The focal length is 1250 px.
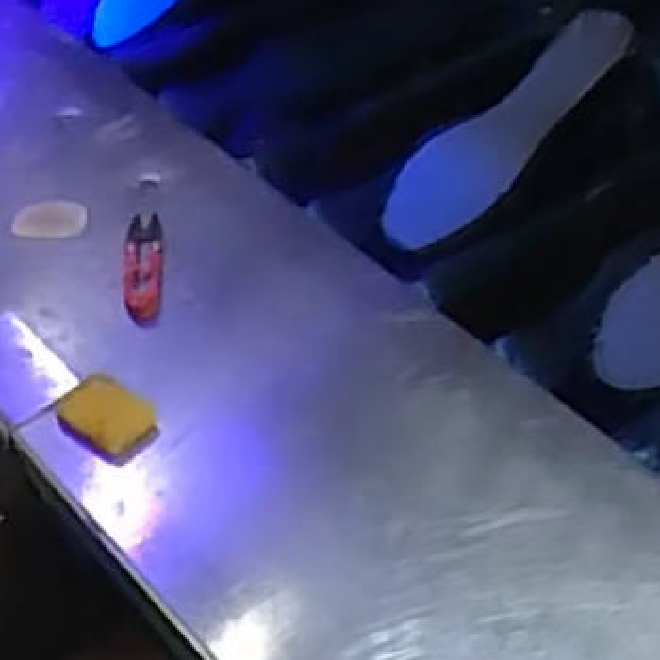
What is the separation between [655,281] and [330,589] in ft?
0.974

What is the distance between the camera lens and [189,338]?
30.09 inches

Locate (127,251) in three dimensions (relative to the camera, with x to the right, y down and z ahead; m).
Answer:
(-0.129, -0.051, 0.812)

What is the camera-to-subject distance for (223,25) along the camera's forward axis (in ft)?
3.592

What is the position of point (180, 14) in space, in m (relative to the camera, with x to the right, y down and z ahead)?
(-0.132, -0.278, 1.100)

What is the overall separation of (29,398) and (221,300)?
128mm

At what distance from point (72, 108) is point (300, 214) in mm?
226

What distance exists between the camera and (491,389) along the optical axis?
701 millimetres

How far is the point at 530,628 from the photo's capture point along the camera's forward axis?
0.587 meters

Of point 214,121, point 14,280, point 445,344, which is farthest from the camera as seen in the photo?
point 214,121

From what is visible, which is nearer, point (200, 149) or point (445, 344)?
point (445, 344)

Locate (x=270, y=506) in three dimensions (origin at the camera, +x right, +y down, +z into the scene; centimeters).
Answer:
(-3.1, 9.2, 67.1)

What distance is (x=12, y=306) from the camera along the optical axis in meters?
0.793

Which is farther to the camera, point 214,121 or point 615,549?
point 214,121

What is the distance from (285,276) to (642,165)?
30.3 cm

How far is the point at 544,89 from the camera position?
901mm

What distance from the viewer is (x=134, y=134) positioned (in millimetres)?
909

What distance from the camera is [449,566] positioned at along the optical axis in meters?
0.621

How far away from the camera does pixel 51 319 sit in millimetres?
771

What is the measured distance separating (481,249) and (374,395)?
192 millimetres

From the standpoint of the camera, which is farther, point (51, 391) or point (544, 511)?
point (51, 391)

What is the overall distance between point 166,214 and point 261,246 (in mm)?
74

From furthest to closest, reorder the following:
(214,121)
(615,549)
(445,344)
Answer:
(214,121) → (445,344) → (615,549)
